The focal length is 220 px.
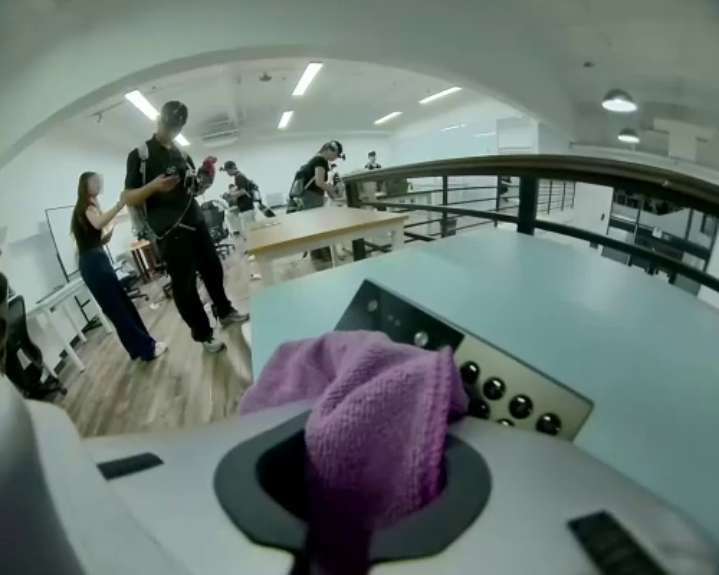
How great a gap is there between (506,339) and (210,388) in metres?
1.55

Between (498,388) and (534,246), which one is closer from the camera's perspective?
(498,388)

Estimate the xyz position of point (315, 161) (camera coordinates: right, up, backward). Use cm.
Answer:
(-53.0, 153.0, -238.2)

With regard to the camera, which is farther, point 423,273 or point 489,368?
point 423,273

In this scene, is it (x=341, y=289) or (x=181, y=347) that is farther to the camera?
(x=181, y=347)

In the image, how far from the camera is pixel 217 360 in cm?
136.5

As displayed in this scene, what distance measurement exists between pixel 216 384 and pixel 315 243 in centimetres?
110.7

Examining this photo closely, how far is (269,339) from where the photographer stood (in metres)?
0.29

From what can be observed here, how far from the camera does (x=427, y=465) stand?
0.207 feet

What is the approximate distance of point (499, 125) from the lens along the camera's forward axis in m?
3.93

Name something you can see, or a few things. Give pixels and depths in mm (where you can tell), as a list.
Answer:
- wooden table [327,230]: 957 mm
- purple cloth [363,404]

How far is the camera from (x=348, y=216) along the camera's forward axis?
1.29m

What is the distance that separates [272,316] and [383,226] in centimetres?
85.8

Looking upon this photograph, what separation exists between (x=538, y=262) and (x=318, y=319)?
0.51 meters

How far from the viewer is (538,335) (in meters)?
0.23

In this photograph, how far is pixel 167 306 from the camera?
2229 mm

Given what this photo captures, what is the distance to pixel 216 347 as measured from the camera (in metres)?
1.43

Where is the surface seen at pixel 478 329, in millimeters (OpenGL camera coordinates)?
(157, -56, -264)
